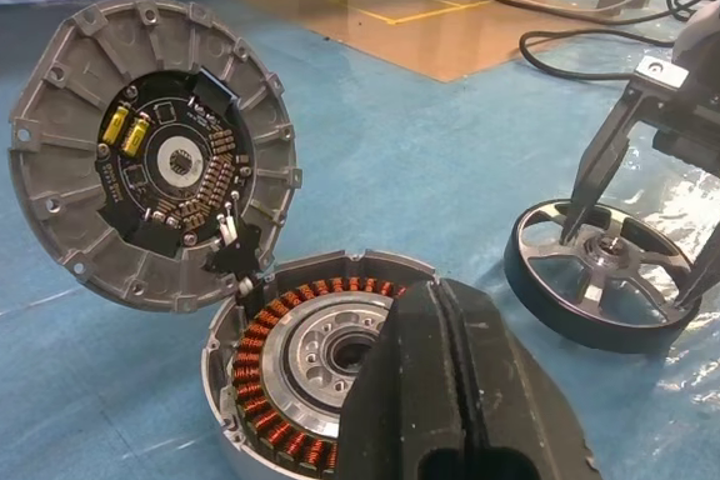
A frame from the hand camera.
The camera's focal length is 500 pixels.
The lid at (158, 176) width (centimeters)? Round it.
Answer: ~9 cm
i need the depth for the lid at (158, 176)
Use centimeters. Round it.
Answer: ~15 cm
